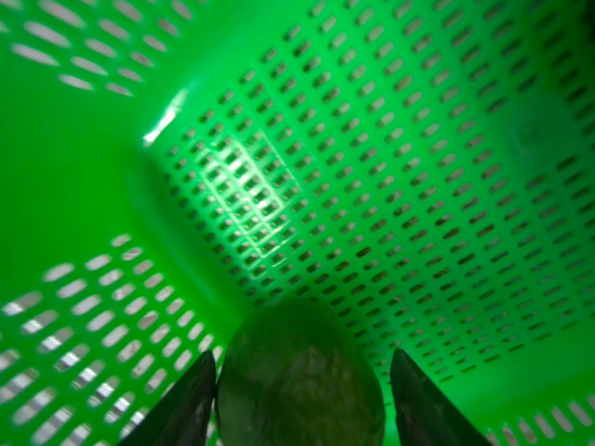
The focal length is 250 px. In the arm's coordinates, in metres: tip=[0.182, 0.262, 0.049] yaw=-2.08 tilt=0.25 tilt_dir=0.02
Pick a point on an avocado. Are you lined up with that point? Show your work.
Avocado: at (299, 390)
Where the gripper would land: (305, 364)
Offset right in the picture ≈ 0.001 m
Offset up in the picture ≈ 0.005 m (as if seen from straight overhead; perspective puts the point's pixel below the landing spot)
Picture right, in the arm's axes = (cos(yaw), sin(yaw)) = (cos(-2.08), sin(-2.08)) = (-0.487, -0.873)
Picture up, in the arm's axes = (-sin(yaw), cos(yaw)) = (0.873, -0.487)
Move = offset right × picture right + offset up × picture up = 0.001 × (-0.487, -0.873) + 0.005 × (0.873, -0.487) = (0.004, -0.003) m
Target = tip + move = (0.182, 0.262) + (0.004, -0.003) = (0.186, 0.259) m
Distance to move = √(0.004² + (-0.003)²) = 0.005 m
Lined up (within 0.02 m)? 0.005 < 0.02, so yes
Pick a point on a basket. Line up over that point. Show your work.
Basket: at (416, 193)
Where the gripper would land: (305, 364)
Offset right in the picture ≈ 0.046 m
Offset up in the picture ≈ 0.057 m
Picture right, in the arm's axes = (cos(yaw), sin(yaw)) = (cos(-2.08), sin(-2.08)) = (-0.487, -0.873)
Picture up, in the arm's axes = (-sin(yaw), cos(yaw)) = (0.873, -0.487)
Move = offset right × picture right + offset up × picture up = 0.046 × (-0.487, -0.873) + 0.057 × (0.873, -0.487) = (0.027, -0.068) m
Target = tip + move = (0.182, 0.262) + (0.027, -0.068) = (0.209, 0.194) m
Distance to move = √(0.027² + (-0.068)²) = 0.073 m
Lined up to begin with (within 0.02 m)? 0.073 ≥ 0.02, so no
